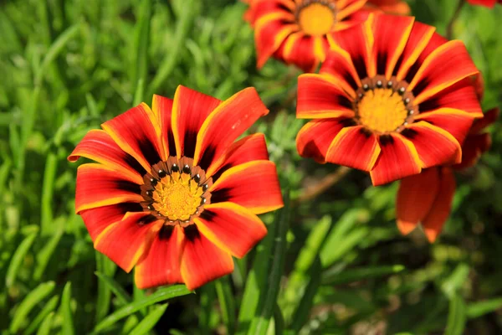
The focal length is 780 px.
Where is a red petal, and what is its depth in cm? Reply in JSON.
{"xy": [227, 127], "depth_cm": 27.5}
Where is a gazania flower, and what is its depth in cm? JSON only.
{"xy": [177, 187], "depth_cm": 28.8}
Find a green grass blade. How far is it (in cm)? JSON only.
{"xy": [141, 305], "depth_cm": 27.9}
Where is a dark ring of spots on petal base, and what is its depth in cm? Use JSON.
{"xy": [176, 191], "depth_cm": 28.9}
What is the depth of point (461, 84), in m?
0.300
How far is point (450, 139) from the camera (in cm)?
28.0
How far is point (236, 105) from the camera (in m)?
0.276
